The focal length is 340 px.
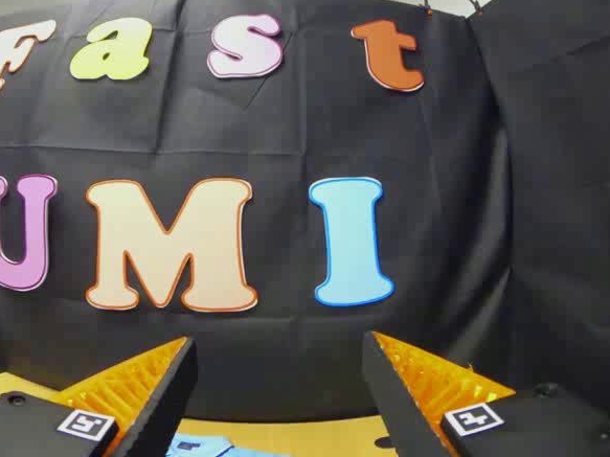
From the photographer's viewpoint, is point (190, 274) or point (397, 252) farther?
point (397, 252)

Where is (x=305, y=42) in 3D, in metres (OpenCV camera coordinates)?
(0.008, -0.570, 0.779)

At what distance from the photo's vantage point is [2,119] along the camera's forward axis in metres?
0.506

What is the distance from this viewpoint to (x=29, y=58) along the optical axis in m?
0.531

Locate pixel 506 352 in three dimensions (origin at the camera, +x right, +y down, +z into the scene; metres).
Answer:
(0.547, 0.401, 0.729)

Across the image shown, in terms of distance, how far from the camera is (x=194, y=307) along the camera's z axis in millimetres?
630

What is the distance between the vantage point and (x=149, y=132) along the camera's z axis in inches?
25.39

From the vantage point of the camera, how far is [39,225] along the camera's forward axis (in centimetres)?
53.4

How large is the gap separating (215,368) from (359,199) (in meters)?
0.521

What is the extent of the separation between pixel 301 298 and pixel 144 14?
92.7 centimetres

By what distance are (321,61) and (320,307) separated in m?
0.694

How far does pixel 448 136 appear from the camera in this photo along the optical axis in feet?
2.640

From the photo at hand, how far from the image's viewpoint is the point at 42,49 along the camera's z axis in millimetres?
544

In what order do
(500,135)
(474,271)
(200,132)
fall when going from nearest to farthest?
(200,132)
(474,271)
(500,135)

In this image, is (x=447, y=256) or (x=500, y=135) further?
(x=500, y=135)

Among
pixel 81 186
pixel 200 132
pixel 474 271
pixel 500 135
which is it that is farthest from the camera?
pixel 500 135

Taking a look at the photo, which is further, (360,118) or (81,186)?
(360,118)

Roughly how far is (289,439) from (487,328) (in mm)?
573

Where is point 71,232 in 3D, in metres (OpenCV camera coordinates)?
(-0.479, 0.026, 0.571)

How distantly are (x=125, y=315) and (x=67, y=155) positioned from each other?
41.1cm

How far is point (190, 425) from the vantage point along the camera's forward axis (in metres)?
0.610

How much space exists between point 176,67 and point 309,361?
835 millimetres

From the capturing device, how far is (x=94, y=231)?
58.9 cm
